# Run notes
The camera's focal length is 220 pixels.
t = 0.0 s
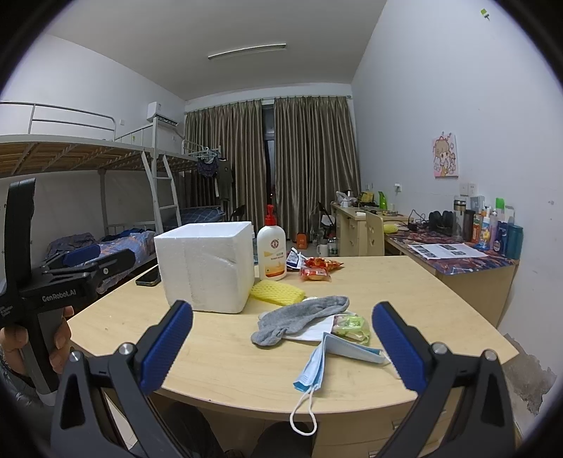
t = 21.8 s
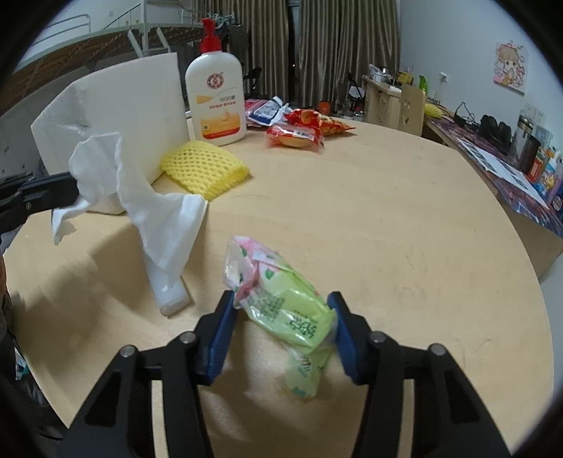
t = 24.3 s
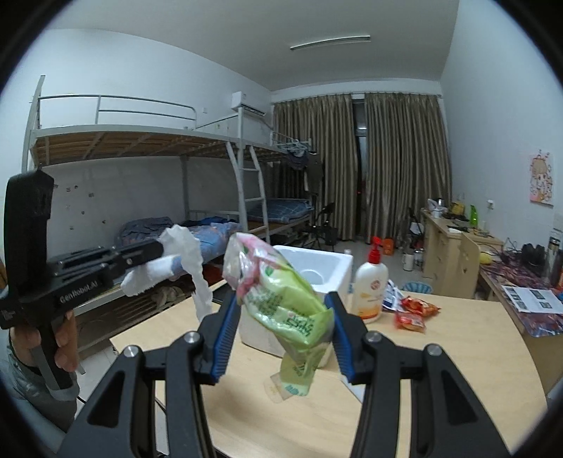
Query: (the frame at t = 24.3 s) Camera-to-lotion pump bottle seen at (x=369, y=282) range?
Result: 0.41 m
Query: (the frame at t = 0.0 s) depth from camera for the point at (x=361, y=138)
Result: 3.12 m
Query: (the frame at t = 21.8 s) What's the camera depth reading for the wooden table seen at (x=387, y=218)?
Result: 0.18 m
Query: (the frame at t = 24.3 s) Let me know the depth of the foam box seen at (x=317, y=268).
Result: 0.44 m
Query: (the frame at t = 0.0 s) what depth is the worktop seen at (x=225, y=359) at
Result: 0.28 m
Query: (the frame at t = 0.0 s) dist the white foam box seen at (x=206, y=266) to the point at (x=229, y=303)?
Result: 0.08 m
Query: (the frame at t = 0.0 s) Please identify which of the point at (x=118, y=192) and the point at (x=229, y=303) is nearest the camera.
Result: the point at (x=229, y=303)
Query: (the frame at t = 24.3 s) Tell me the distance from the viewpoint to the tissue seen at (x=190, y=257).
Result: 0.18 m
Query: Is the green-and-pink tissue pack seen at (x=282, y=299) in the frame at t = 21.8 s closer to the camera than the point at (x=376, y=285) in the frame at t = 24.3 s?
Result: yes
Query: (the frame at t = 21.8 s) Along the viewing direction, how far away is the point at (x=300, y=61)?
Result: 2.40 m
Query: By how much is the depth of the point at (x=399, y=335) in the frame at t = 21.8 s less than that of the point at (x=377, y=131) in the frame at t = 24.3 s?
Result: 2.92 m
